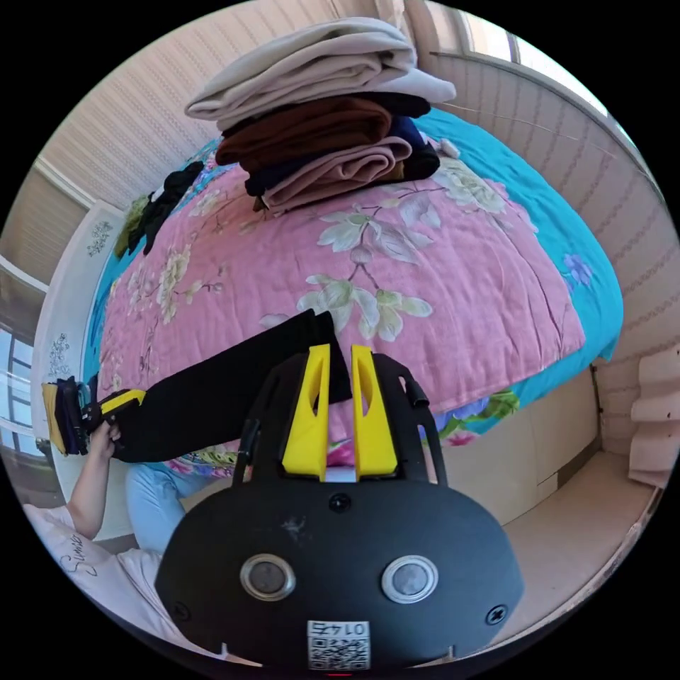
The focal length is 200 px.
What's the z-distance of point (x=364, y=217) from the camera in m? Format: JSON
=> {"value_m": 0.291}
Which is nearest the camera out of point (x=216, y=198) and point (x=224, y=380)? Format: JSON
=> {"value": "point (x=224, y=380)"}
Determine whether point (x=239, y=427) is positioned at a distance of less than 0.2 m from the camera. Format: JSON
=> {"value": false}
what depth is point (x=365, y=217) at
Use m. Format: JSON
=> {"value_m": 0.291}
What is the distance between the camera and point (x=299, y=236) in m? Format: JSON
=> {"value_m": 0.314}
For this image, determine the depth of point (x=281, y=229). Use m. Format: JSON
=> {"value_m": 0.332}
